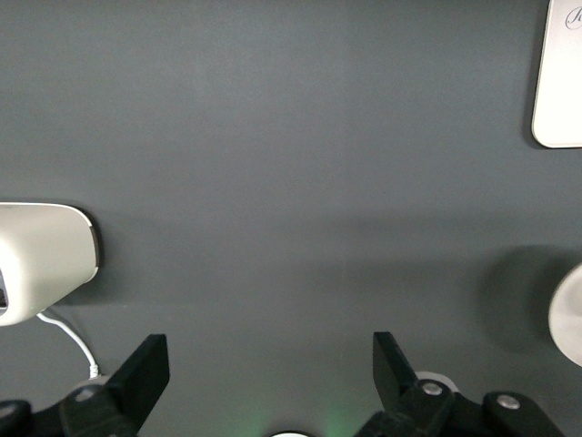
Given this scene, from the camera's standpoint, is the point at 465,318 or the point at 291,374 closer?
the point at 465,318

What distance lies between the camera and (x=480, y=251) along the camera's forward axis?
56.1 cm

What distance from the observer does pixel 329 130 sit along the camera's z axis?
52.3cm

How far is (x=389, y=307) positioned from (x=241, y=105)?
1.316 ft

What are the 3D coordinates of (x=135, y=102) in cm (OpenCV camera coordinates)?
(-23.5, -17.8, 52.1)

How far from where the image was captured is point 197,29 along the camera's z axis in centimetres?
49.4

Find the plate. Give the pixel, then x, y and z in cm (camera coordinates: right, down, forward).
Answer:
(568, 314), at (45.2, 15.1, 57.5)

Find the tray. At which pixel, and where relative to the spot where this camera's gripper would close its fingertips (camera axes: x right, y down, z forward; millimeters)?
(559, 73), offset (380, -269, 322)

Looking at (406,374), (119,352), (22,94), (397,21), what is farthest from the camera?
(119,352)

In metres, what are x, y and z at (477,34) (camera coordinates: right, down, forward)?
(0.255, -0.260, 0.483)

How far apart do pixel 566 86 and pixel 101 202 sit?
2.338 ft

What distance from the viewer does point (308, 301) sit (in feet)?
1.95

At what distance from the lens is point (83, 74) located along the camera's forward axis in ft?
1.69

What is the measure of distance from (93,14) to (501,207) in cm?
66.4

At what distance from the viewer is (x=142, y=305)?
60.6cm

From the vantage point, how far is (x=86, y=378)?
648 mm

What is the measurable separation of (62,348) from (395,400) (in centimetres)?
70.8

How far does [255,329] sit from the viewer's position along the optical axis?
61.0 cm

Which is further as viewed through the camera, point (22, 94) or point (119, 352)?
point (119, 352)
